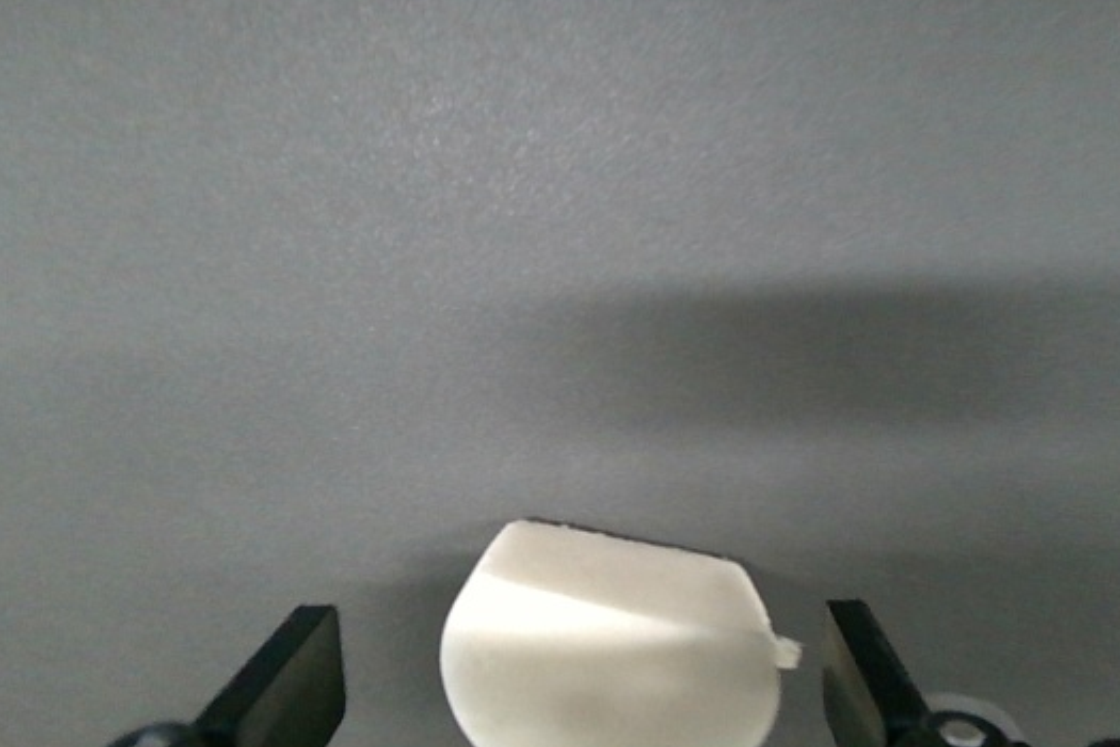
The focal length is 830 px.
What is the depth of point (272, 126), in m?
0.177
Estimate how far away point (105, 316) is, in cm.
18.6
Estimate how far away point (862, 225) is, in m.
0.170
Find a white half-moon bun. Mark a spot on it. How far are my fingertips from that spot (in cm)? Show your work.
Where the fingertips would meet: pixel (586, 657), depth ~ 16.4 cm
White half-moon bun: pixel (609, 666), depth ~ 15.4 cm
Ahead = object depth - fingertip depth = 15.4 - 16.4 = -1.0 cm
Right of the fingertips ~ 0.5 cm
Down from the fingertips ~ -0.2 cm
Total distance = sqrt(ahead**2 + right**2 + down**2) = sqrt((-1.0)**2 + 0.5**2 + (-0.2)**2) = 1.1 cm
